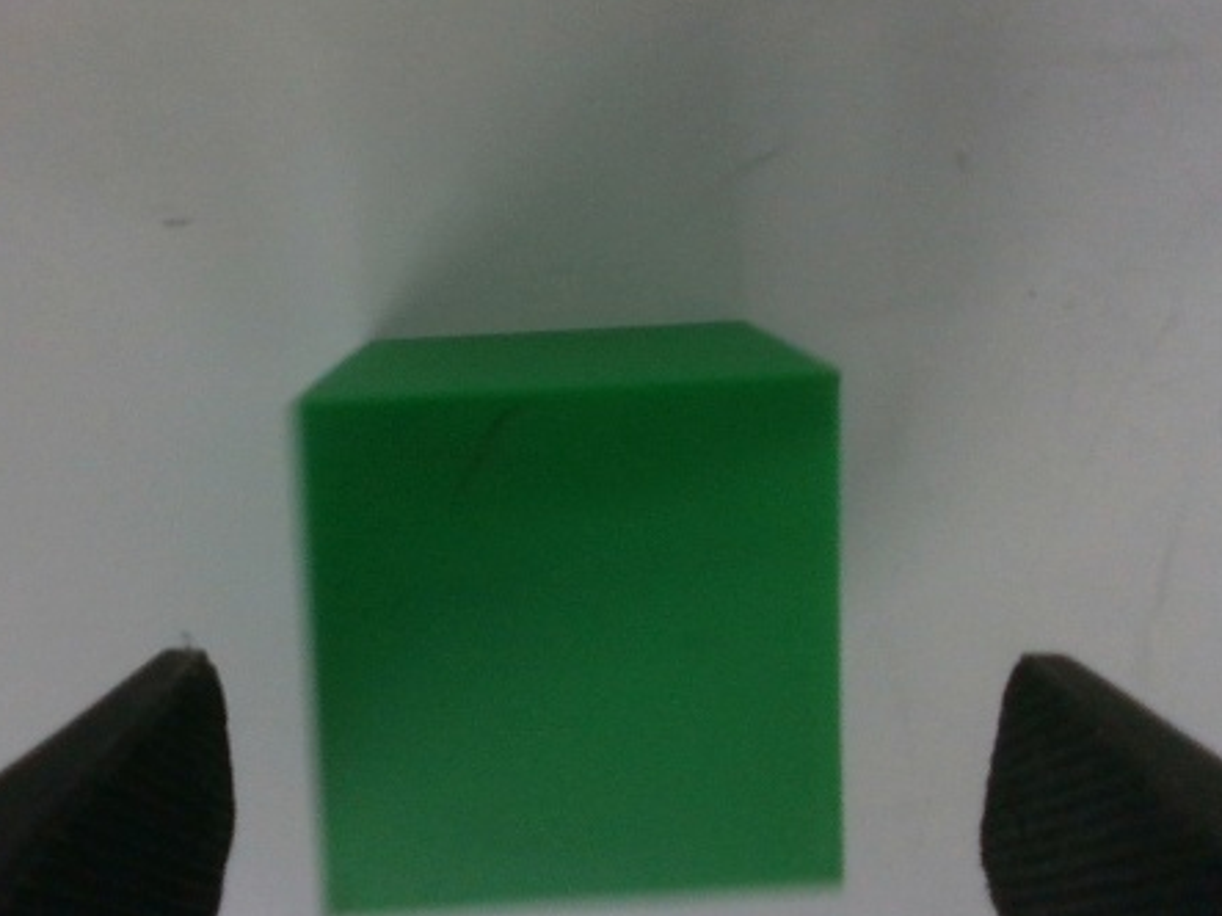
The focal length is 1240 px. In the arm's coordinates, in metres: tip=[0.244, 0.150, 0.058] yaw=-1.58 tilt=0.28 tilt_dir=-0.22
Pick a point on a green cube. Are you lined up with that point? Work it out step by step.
Green cube: at (572, 633)
Going straight down, the gripper lands at: (596, 770)
Gap right in the image ≈ -0.003 m
Gap up in the image ≈ 0.014 m
Image right, in the arm's axes = (cos(yaw), sin(yaw)) = (cos(-1.58), sin(-1.58)) = (-0.009, -1.000)
Image up, in the arm's axes = (-sin(yaw), cos(yaw)) = (1.000, -0.009)
Move = gap right × image right + gap up × image up = -0.003 × (-0.009, -1.000) + 0.014 × (1.000, -0.009) = (0.014, 0.003) m
New position = tip + move = (0.244, 0.150) + (0.014, 0.003) = (0.258, 0.153) m
Length of the move = √(0.014² + 0.003²) = 0.014 m
Lined up (within 0.02 m)? 0.014 < 0.02, so yes
